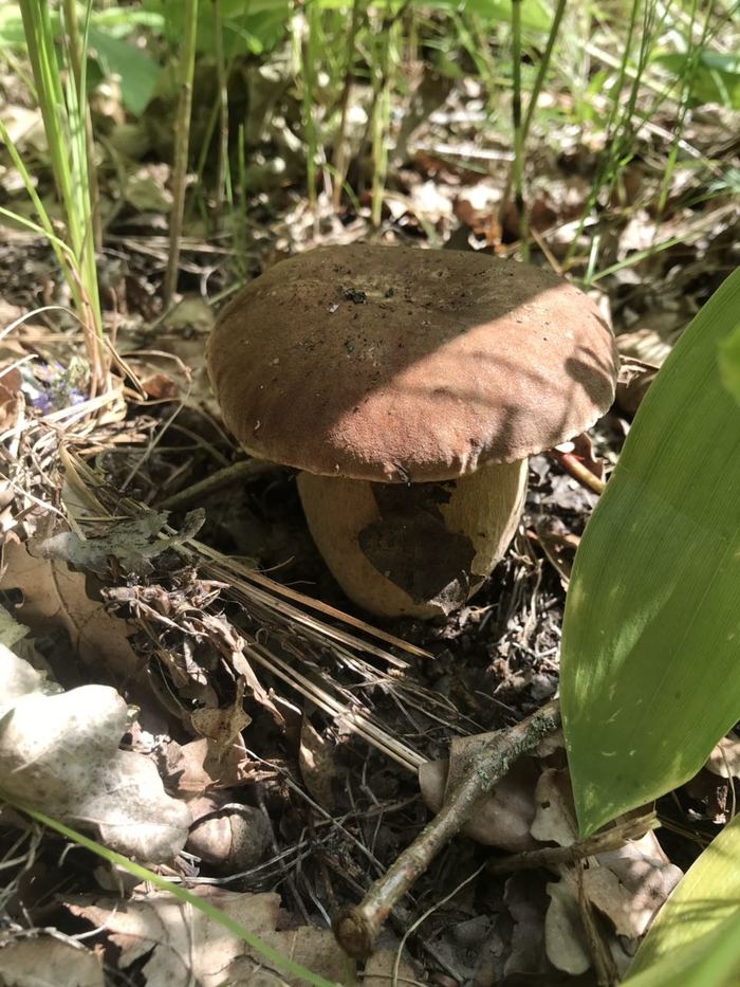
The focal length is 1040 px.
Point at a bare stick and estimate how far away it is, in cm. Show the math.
Location: (442, 828)
Edge pixels: (343, 947), (554, 699)
Apparent span = √((554 − 343)² + (947 − 699)²) = 326 px
Actual span ≈ 7.3 cm
Depth = focal length × actual span ÷ apparent span = 1040 × 7.3 ÷ 326 = 23.3 cm
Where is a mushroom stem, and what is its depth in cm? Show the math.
Location: (414, 535)
Edge pixels: (317, 546), (516, 525)
Apparent span = √((516 − 317)² + (546 − 525)²) = 200 px
Actual span ≈ 5.6 cm
Depth = focal length × actual span ÷ apparent span = 1040 × 5.6 ÷ 200 = 29.1 cm
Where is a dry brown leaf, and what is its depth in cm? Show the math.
Location: (631, 883)
Edge pixels: (610, 918), (658, 842)
Apparent span = √((658 − 610)² + (918 − 842)²) = 90 px
Actual span ≈ 2.0 cm
Depth = focal length × actual span ÷ apparent span = 1040 × 2.0 ÷ 90 = 23.1 cm
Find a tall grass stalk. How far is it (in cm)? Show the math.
Location: (382, 110)
Edge pixels: (375, 226), (384, 17)
Apparent span = √((384 − 375)² + (226 − 17)²) = 209 px
Actual span ≈ 8.3 cm
Depth = focal length × actual span ÷ apparent span = 1040 × 8.3 ÷ 209 = 41.3 cm
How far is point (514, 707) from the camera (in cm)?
28.7
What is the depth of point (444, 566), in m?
0.289
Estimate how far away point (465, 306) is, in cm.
27.0
